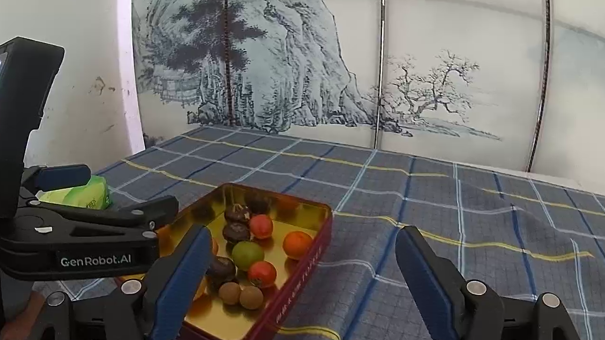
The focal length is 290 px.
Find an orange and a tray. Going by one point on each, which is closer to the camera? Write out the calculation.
Orange: at (297, 242), depth ≈ 33.6 cm
Tray: at (213, 322), depth ≈ 24.8 cm
Comparison: 24.8 < 33.6
Closer: tray
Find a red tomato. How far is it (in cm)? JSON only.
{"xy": [260, 274], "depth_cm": 29.0}
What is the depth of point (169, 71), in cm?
100.1
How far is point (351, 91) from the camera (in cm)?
84.0
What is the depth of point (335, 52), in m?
0.814
